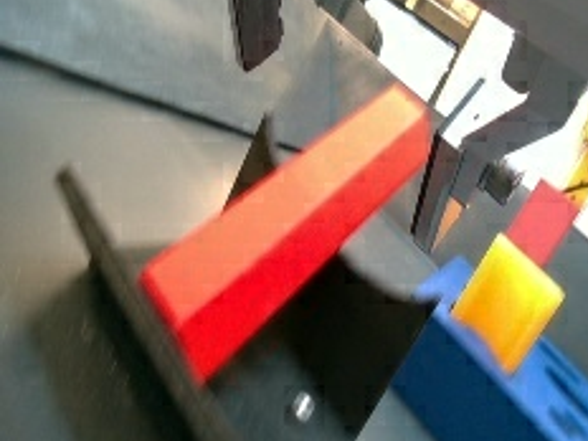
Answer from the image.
<question>If the robot picked up the yellow notched block at pixel column 508, row 300 and set it down at the tall red block at pixel column 219, row 285, would the object move farther from the camera or closer to the camera?</question>
<answer>Closer.</answer>
<question>Horizontally in the photo, is the path from the tall red block at pixel column 219, row 285 to the yellow notched block at pixel column 508, row 300 to the right or to the left?</question>
<answer>Right.</answer>
